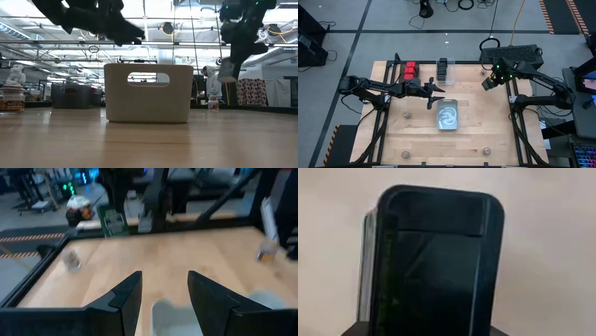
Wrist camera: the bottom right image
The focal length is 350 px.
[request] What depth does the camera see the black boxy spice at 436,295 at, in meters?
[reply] about 0.082 meters
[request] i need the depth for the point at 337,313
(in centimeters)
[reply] about 27.2 centimeters
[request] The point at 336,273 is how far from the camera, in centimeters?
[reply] about 27.2 centimeters
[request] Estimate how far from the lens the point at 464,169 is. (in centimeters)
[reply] about 26.0 centimeters
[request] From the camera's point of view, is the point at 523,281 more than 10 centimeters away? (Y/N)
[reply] Y
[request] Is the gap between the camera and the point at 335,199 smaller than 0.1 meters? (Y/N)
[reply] N
